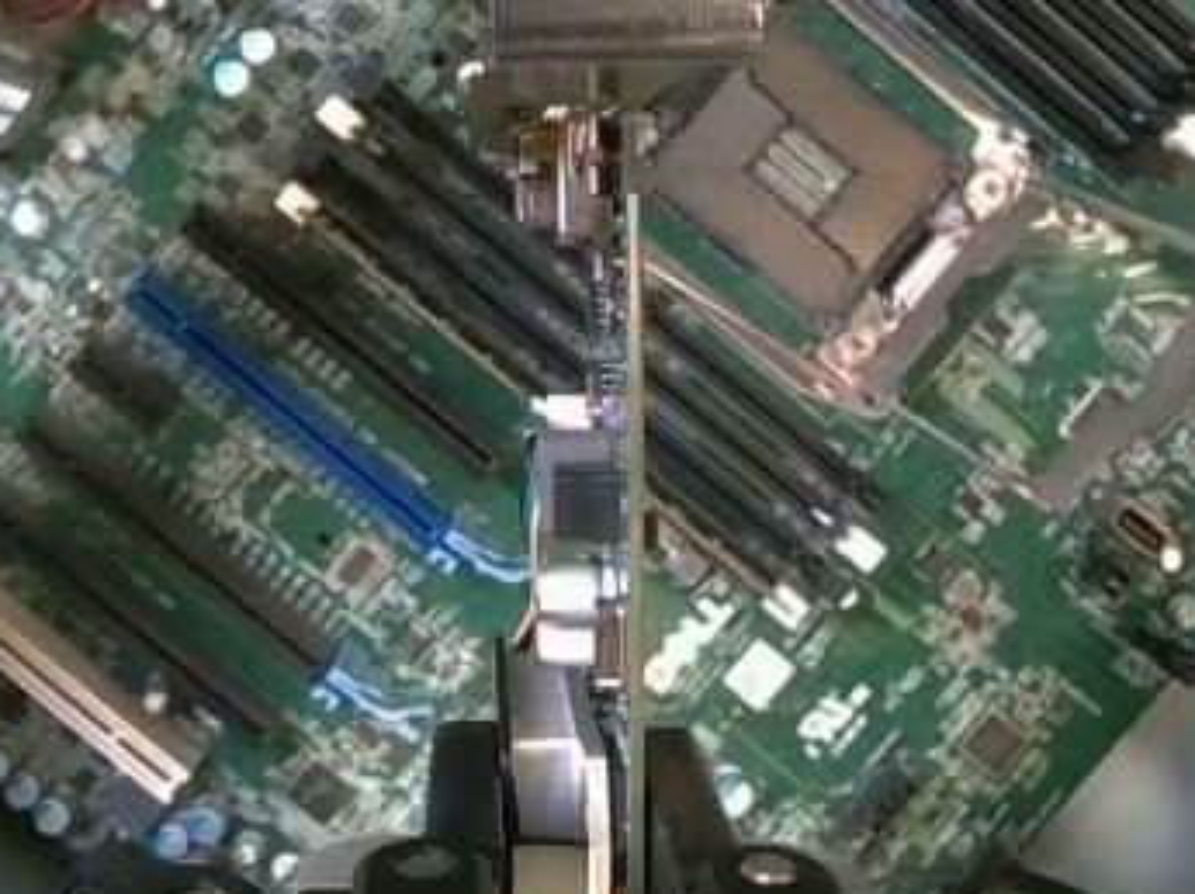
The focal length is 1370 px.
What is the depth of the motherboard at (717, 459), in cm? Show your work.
True span ≈ 28.5 cm
Edge pixels: (122, 1), (1102, 756)
Span in pixels = √((1102 - 122)² + (756 - 1)²) = 1237 px
Depth = focal length × true span / span in pixels = 1370 × 28.5 / 1237 = 31.6 cm
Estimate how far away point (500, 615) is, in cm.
31.6
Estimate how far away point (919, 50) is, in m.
0.307
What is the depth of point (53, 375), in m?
0.317
